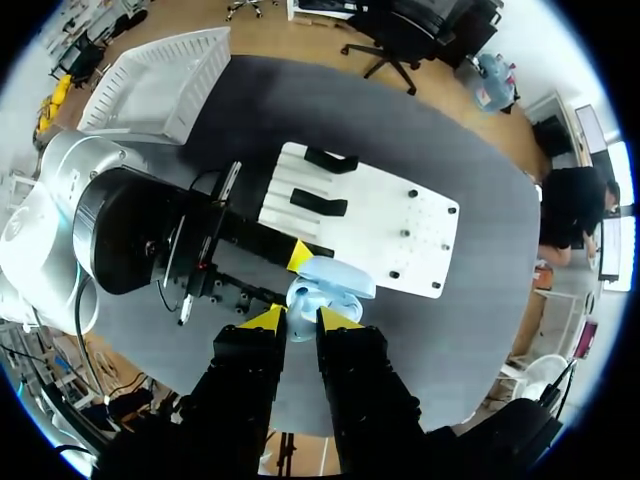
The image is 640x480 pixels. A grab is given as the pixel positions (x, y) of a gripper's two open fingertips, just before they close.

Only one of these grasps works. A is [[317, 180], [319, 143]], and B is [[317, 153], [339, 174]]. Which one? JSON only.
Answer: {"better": "A", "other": "too_narrow"}

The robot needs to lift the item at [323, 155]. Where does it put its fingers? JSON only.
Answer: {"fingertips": [[296, 161], [360, 166]]}

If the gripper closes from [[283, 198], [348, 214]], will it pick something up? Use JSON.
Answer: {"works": true}

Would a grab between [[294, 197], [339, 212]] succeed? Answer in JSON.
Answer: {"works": false, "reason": "too_narrow"}

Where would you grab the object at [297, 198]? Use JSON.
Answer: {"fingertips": [[285, 195], [347, 215]]}

